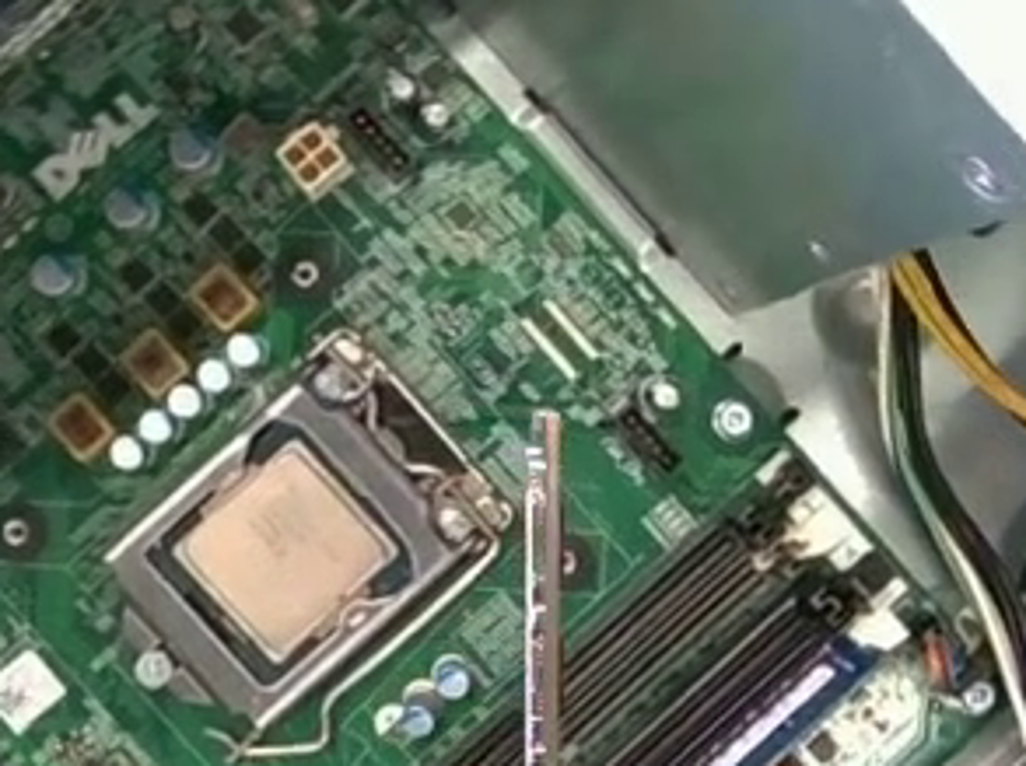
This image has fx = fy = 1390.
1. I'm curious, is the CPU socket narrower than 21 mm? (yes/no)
no
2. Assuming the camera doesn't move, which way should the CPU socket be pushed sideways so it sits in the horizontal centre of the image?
right
